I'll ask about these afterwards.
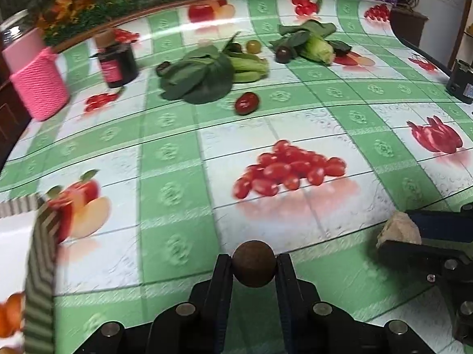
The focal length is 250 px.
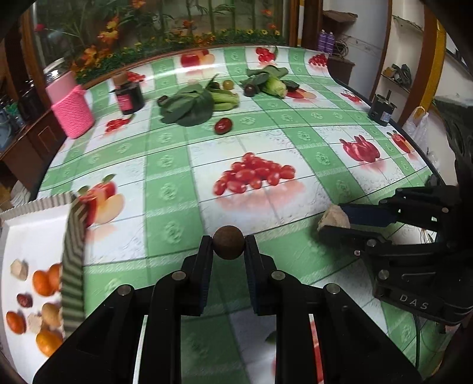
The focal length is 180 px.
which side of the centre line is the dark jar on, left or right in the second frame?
left
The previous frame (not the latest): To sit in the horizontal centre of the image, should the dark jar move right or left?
right
